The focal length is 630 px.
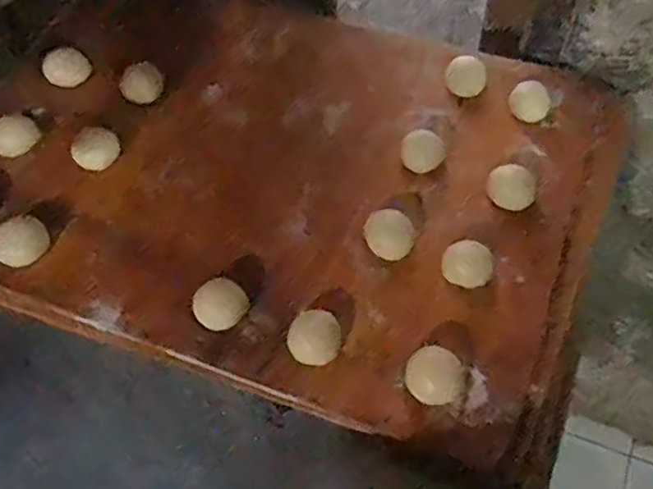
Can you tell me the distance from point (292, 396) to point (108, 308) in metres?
0.186

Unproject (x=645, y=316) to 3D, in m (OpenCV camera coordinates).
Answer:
(0.560, 0.126, 1.091)

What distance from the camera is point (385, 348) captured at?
524 mm

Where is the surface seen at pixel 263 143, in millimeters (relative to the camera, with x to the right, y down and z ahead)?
(-63, -101, 640)

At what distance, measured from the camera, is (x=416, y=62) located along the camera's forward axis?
0.694 meters

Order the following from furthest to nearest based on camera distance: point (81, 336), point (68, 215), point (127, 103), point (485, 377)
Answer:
point (127, 103) → point (68, 215) → point (81, 336) → point (485, 377)

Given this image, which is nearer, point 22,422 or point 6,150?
point 22,422

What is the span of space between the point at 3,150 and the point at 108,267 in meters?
0.187

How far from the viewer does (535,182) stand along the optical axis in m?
0.600

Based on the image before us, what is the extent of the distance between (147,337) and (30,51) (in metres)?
0.372

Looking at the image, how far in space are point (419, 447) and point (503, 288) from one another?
0.514 ft

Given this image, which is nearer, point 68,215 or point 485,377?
point 485,377

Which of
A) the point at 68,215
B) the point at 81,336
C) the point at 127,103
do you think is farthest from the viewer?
the point at 127,103

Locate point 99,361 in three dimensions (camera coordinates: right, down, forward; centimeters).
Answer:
(-19.6, 10.1, 56.0)

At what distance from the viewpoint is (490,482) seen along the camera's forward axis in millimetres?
482

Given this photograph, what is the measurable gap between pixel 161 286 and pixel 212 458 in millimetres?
155

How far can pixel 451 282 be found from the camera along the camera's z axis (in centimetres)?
55.1

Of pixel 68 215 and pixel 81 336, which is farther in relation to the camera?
pixel 68 215

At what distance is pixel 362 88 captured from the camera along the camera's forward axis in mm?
685

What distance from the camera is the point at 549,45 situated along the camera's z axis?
28.64 inches

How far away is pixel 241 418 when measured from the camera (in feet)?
1.749

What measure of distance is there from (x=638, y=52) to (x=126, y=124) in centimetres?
55.6

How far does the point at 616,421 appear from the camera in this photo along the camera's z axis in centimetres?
143.1
